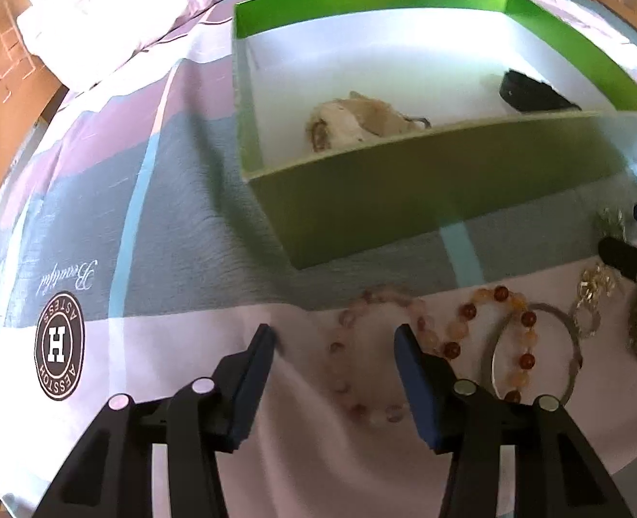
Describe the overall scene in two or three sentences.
A black two-fingered gripper reaches over a bed covered with a striped cloth in pink, grey and blue. Beaded bracelets and other jewellery lie on the cloth near the jaws. Behind them is a green box with a white interior holding a cream-coloured item and a black one.
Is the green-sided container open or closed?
Open
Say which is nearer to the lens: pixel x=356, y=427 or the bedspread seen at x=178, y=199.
pixel x=356, y=427
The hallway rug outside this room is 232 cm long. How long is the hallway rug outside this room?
232 cm
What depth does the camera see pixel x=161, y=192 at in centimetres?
17.8
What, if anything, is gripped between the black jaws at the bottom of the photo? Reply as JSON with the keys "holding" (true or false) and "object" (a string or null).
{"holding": false, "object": null}
